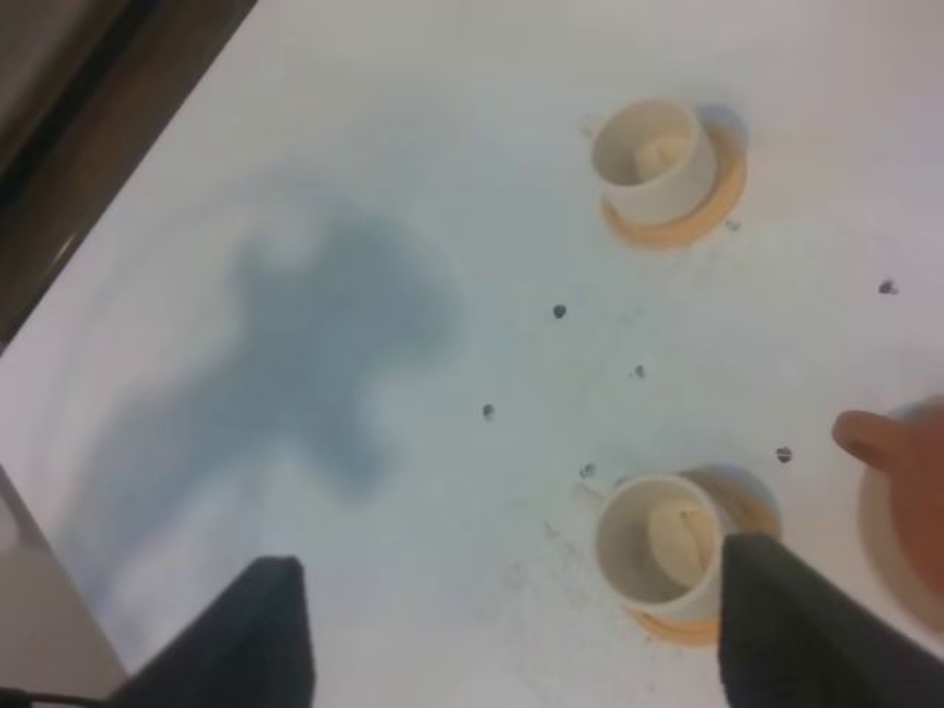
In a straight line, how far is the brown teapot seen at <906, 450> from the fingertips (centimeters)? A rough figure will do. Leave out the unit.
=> 24
